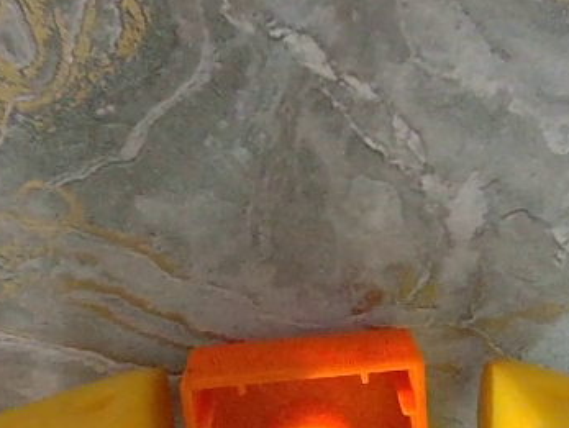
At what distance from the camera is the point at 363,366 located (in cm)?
8.6

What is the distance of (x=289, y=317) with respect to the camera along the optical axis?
0.321 ft

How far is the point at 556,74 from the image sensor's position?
88 millimetres

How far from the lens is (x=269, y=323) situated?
9.8 cm

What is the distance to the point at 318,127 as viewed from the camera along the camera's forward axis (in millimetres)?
90

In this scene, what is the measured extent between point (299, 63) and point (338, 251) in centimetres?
2.8

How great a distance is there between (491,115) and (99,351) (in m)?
0.068

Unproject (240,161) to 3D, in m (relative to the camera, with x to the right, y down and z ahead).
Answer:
(-0.006, -0.008, 0.092)

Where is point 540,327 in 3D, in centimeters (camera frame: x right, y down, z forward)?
(3.9, 1.7, 9.8)

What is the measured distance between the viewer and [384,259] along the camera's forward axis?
95 mm

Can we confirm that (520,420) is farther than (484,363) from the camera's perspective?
No

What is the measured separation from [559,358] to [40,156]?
0.083 m

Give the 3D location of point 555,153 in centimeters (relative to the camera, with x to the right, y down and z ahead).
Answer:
(4.0, -0.9, 9.1)

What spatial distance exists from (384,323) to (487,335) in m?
0.016

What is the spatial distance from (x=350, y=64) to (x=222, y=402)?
0.052m

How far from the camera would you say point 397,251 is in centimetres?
9.5

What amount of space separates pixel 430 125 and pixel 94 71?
4.8 centimetres

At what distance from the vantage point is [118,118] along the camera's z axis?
90 millimetres

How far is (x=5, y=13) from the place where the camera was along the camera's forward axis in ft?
0.284
